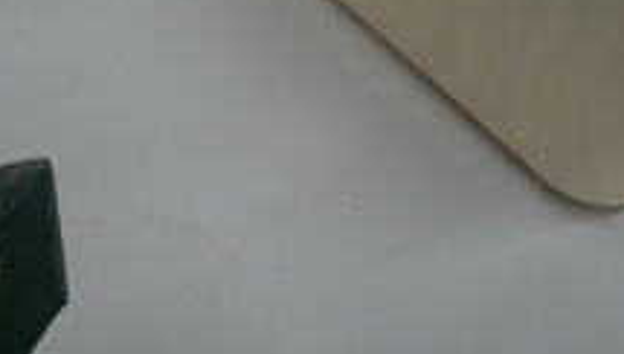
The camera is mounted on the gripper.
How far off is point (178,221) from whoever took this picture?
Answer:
Somewhere near 11 inches.
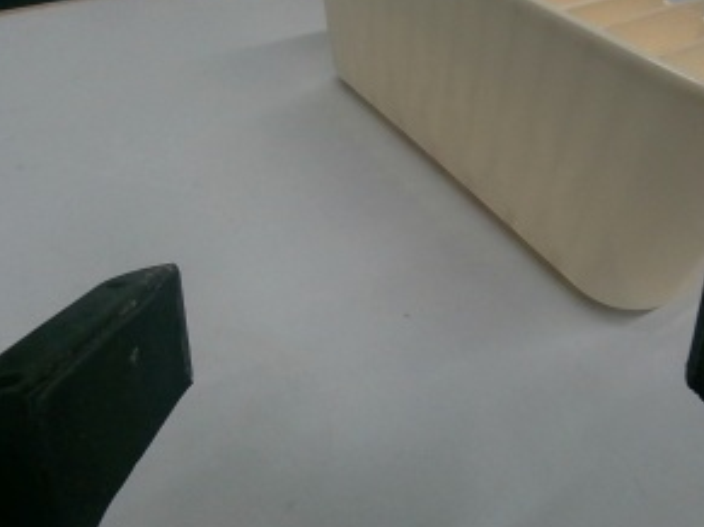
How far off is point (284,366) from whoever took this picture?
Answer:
Somewhere near 10 inches.
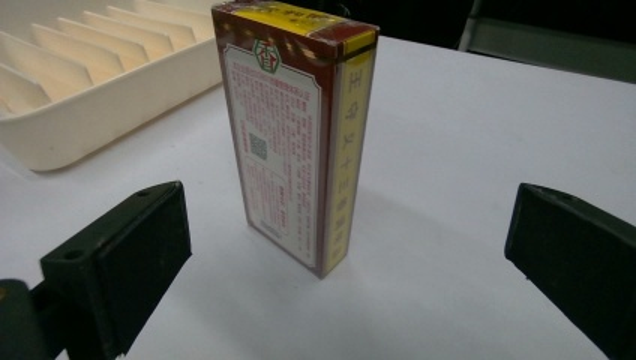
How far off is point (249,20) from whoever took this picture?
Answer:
Somewhere near 4 inches.
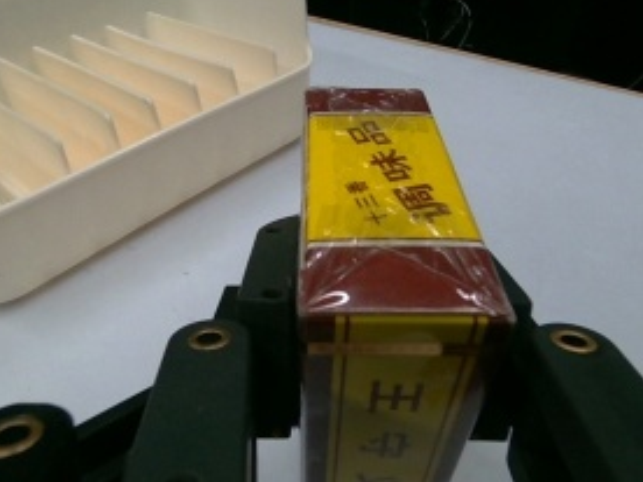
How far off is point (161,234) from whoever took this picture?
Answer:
Somewhere near 10 inches.
